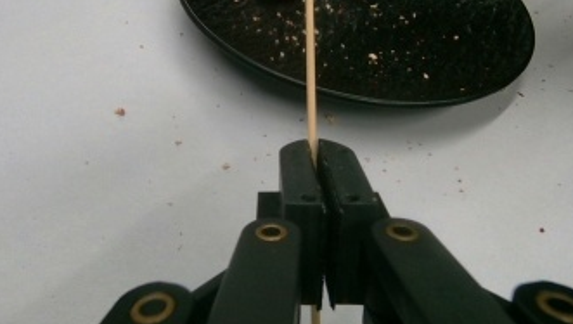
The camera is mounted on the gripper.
### quick q: the spot at 51,224 farther from cam than the spot at 199,56? (Y/N)
N

### Judging from the image, how far is the spot at 51,224 from the spot at 319,44? Roughly is fine.
Approximately 15 centimeters

### With the spot at 379,184 as zero, what's the depth of the spot at 319,44? Roughly is fine.
Approximately 4 centimeters

### Depth estimate for the spot at 560,80, please. Roughly is fine.
Approximately 23 centimeters

### Measure the straight-line distance from the spot at 52,47 to the spot at 199,56. Roughly is fine.
Approximately 8 centimeters

### How much distance separates the camera from the spot at 248,99? Roughly is fine.
Approximately 18 centimeters

### i need the depth for the spot at 52,47
Roughly is fine.
Approximately 19 centimeters

